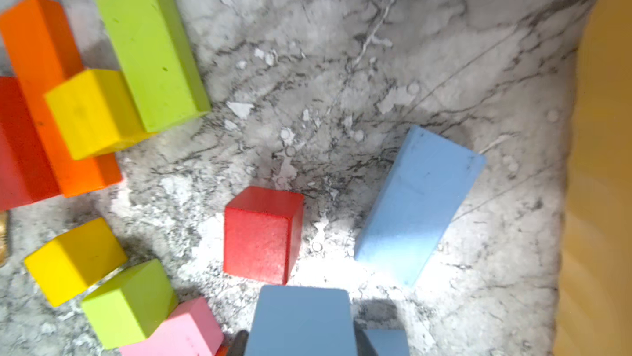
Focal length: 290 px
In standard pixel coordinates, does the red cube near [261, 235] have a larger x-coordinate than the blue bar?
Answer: no
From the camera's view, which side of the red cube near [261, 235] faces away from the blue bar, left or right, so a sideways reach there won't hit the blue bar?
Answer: left
